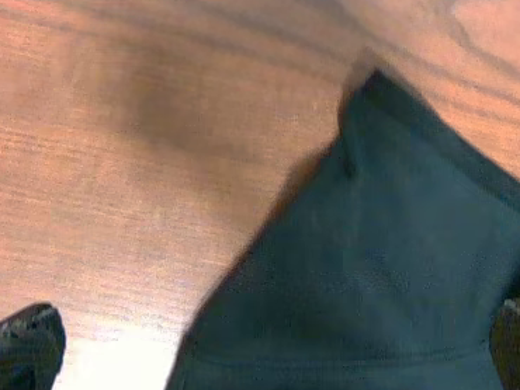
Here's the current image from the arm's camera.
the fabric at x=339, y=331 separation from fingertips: 14.8 centimetres
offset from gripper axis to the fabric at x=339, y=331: right 3.1 centimetres / down 10.5 centimetres
